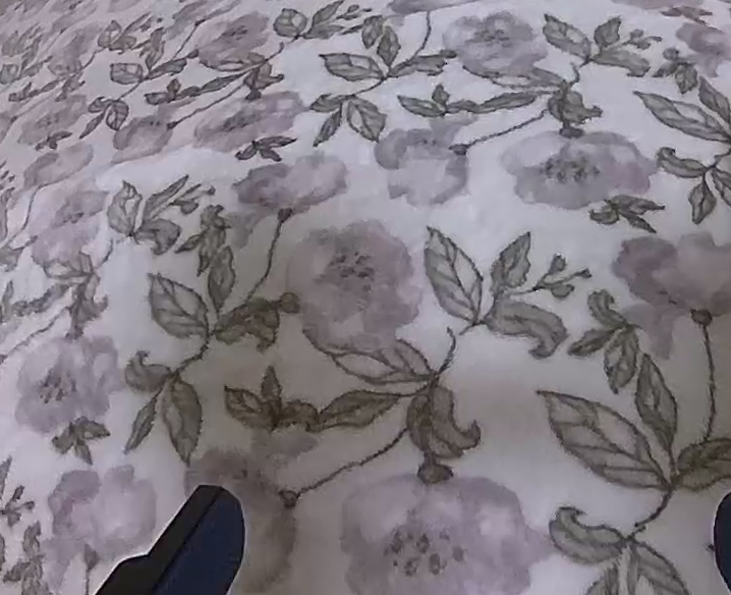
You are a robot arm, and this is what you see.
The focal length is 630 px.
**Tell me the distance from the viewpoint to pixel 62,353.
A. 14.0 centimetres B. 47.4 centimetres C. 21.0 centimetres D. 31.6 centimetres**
D

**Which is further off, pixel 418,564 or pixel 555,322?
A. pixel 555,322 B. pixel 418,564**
A

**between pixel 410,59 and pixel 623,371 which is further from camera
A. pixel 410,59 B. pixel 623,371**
A

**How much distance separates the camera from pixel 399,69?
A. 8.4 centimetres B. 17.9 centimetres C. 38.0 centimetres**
C

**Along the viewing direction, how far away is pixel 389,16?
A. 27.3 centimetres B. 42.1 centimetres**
B

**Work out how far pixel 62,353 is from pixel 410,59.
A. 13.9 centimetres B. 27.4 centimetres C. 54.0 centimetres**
B

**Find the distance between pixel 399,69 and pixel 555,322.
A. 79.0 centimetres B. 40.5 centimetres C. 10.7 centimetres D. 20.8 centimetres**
D

